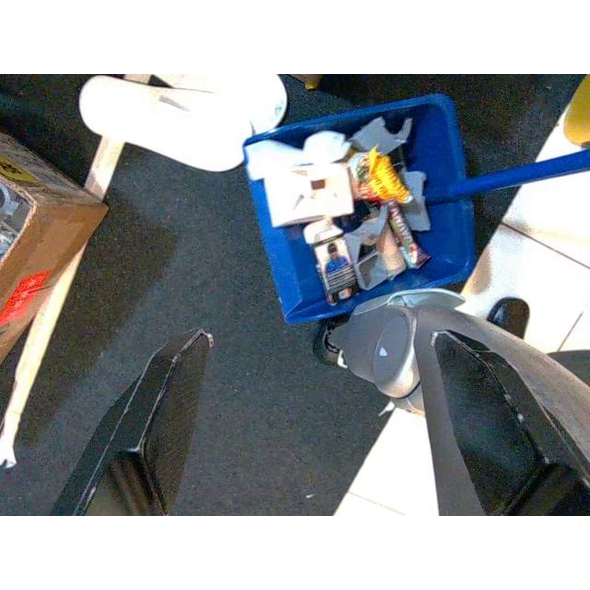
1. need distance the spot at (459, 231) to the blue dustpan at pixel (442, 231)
The direct distance between the spot at (459, 231) and the blue dustpan at pixel (442, 231) works out to 3.5 centimeters.
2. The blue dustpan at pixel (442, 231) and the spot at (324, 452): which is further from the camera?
Out of the blue dustpan at pixel (442, 231) and the spot at (324, 452), the one further from the camera is the spot at (324, 452).
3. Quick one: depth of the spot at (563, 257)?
The spot at (563, 257) is at a depth of 67.8 centimeters.
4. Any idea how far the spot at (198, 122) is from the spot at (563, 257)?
Between the spot at (198, 122) and the spot at (563, 257), the distance is 68.2 centimeters.
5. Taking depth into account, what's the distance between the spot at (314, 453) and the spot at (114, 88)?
The distance from the spot at (314, 453) to the spot at (114, 88) is 72.5 centimeters.
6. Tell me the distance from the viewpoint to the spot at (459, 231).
The spot at (459, 231) sits 52.4 centimeters from the camera.
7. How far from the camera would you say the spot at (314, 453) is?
The camera is separated from the spot at (314, 453) by 72.5 centimeters.
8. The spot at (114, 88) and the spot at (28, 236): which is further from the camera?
Comparing how far the spot at (114, 88) and the spot at (28, 236) are from the camera, the farther is the spot at (114, 88).
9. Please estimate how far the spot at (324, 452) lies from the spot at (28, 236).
The spot at (28, 236) lies at a distance from the spot at (324, 452) of about 60.3 centimeters.
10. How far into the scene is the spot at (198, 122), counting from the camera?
Measured from the camera, the spot at (198, 122) is 59.5 centimeters away.
